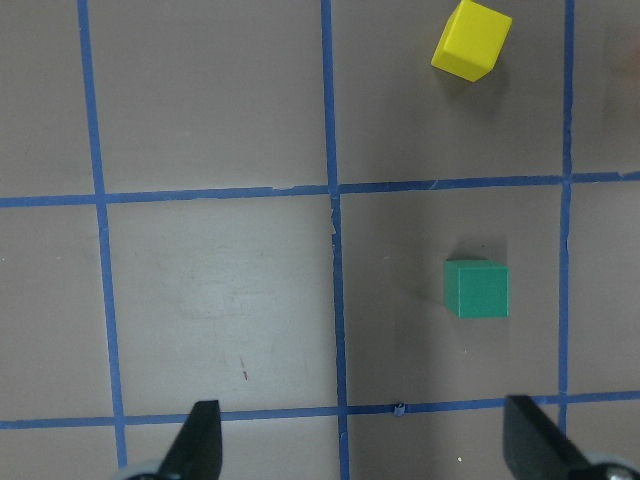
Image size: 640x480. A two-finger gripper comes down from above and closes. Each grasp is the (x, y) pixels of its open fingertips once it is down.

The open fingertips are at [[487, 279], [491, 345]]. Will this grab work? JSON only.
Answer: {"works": false, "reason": "finger_hits_object"}

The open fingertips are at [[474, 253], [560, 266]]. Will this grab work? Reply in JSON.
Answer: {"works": false, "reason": "slips"}

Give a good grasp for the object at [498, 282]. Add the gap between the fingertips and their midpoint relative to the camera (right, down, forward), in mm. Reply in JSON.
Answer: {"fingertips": [[471, 243], [474, 328]], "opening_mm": 88, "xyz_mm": [152, 45, 469]}

